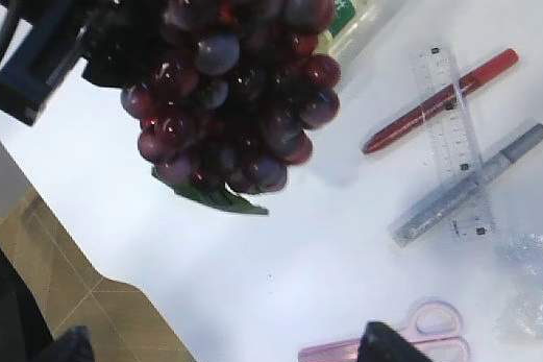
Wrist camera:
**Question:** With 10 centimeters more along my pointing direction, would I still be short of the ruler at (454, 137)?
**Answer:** Yes

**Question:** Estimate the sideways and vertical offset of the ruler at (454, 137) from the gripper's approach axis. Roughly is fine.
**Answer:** 7 inches to the right / 1 inch down

